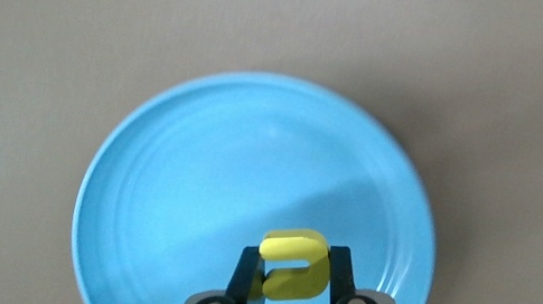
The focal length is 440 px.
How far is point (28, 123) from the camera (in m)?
0.254
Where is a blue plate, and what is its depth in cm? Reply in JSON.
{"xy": [233, 158], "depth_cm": 24.9}
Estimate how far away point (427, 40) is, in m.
0.241
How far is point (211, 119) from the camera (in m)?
0.242
